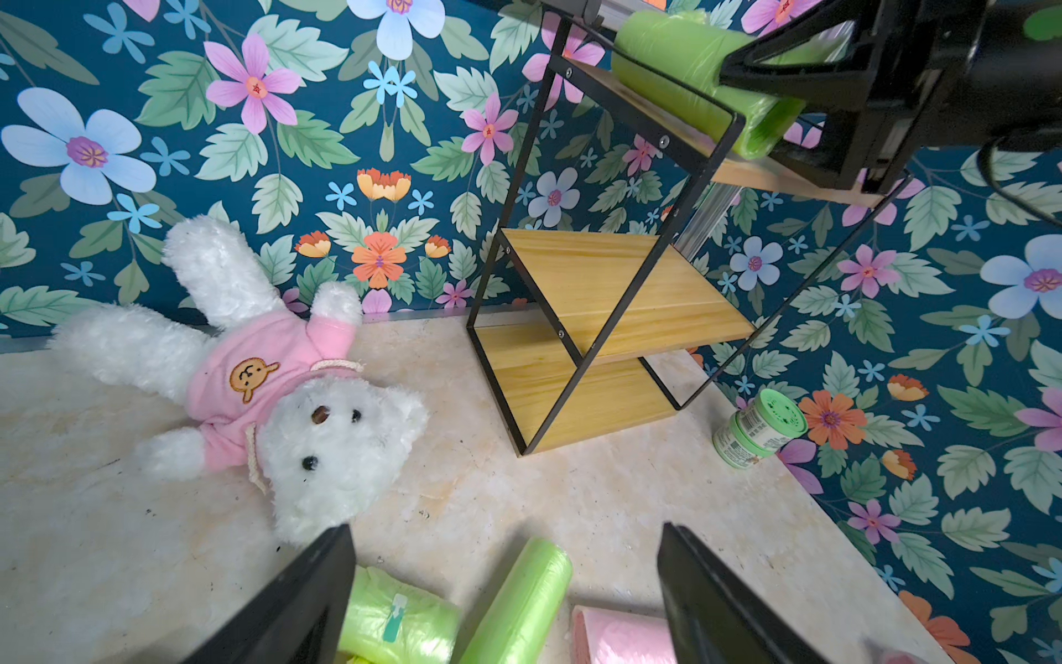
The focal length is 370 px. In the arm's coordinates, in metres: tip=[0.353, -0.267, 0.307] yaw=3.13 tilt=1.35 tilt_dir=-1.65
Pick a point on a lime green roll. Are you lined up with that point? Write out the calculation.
Lime green roll: at (676, 45)
Going straight down, the gripper lands: below the picture
Error right in the picture: about 0.084 m
Error up in the picture: about 0.275 m
Picture right, in the arm's axes = (cos(yaw), sin(yaw)) = (cos(3.13), sin(3.13)) = (-1.000, 0.012)
Picture up, in the arm's axes = (-sin(yaw), cos(yaw)) = (-0.012, -1.000)
Move = error right * picture right + error up * picture up = 0.084 * (-1.000, 0.012) + 0.275 * (-0.012, -1.000) = (-0.087, -0.274) m
Target = tip + move = (0.353, -0.267) + (-0.087, -0.274) = (0.266, -0.541) m
Length of the move = sqrt((-0.087)^2 + (-0.274)^2) = 0.287 m
Lined up (within 0.02 m)? 0.287 >= 0.02, so no
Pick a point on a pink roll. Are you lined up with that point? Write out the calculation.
Pink roll: at (617, 637)
Going straight down, the gripper lands: below the picture
Error right in the picture: about 0.174 m
Error up in the picture: about 0.046 m
Picture right, in the arm's axes = (cos(yaw), sin(yaw)) = (cos(3.13), sin(3.13)) = (-1.000, 0.012)
Picture up, in the arm's axes = (-sin(yaw), cos(yaw)) = (-0.012, -1.000)
Move = error right * picture right + error up * picture up = 0.174 * (-1.000, 0.012) + 0.046 * (-0.012, -1.000) = (-0.175, -0.044) m
Target = tip + move = (0.353, -0.267) + (-0.175, -0.044) = (0.178, -0.311) m
Length of the move = sqrt((-0.175)^2 + (-0.044)^2) = 0.180 m
Lined up (within 0.02 m)? 0.180 >= 0.02, so no
